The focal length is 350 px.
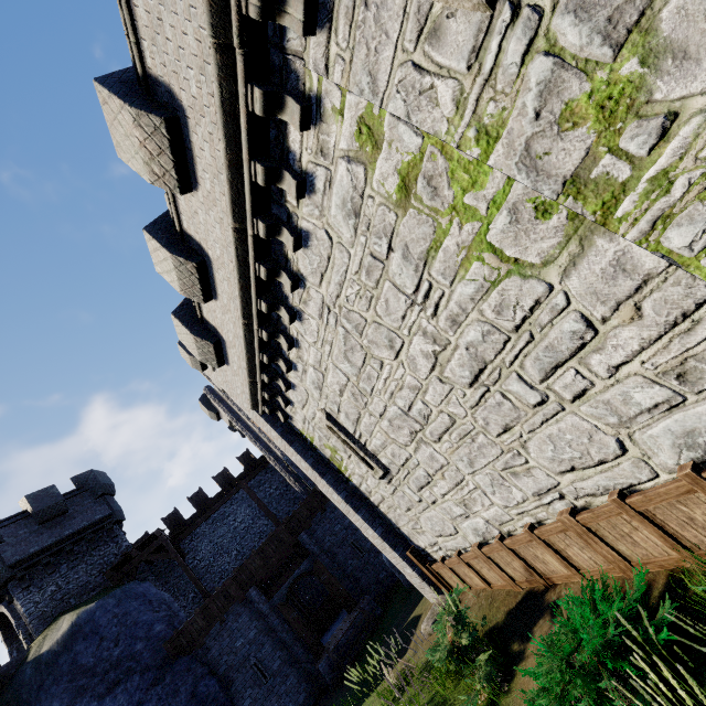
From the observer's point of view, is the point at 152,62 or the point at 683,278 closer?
the point at 683,278

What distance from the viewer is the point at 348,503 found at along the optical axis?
1102cm

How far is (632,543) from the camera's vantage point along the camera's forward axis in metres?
4.76

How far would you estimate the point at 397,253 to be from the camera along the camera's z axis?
503 centimetres

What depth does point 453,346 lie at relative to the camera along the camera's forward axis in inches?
207

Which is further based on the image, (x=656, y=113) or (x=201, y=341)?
(x=201, y=341)

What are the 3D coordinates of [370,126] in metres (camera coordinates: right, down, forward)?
(0.21, -2.74, 4.27)

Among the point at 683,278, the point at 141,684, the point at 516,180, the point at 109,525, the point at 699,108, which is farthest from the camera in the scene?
the point at 109,525

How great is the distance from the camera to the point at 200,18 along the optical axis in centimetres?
444

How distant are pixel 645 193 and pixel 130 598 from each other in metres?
21.7

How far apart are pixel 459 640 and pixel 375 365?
5291 mm

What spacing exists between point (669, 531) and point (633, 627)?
1.20m

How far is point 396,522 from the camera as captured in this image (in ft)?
34.2

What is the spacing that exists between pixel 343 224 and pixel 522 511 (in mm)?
5782

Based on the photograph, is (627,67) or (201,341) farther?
(201,341)

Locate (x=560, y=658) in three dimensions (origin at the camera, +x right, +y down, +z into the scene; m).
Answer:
(2.37, 3.47, 4.02)

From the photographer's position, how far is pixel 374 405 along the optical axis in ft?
25.2

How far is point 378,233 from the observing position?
5062mm

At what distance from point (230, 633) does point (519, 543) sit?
46.9 feet

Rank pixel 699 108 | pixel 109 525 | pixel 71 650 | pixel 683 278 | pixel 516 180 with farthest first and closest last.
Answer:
pixel 109 525, pixel 71 650, pixel 516 180, pixel 683 278, pixel 699 108

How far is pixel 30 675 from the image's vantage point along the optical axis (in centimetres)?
1385

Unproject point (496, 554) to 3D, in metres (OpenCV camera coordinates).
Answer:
(2.96, 4.14, 7.25)

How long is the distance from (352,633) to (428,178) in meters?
16.3
